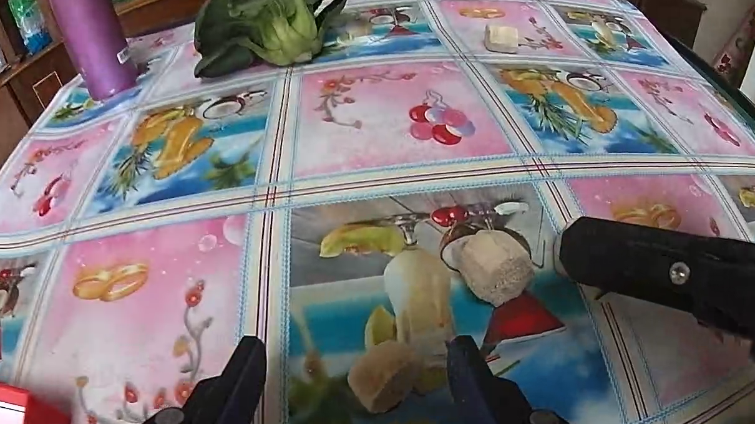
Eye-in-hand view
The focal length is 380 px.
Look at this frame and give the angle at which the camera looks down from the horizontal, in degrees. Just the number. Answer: 47
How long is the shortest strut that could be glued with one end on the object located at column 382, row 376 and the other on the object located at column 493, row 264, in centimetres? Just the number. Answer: 2.9
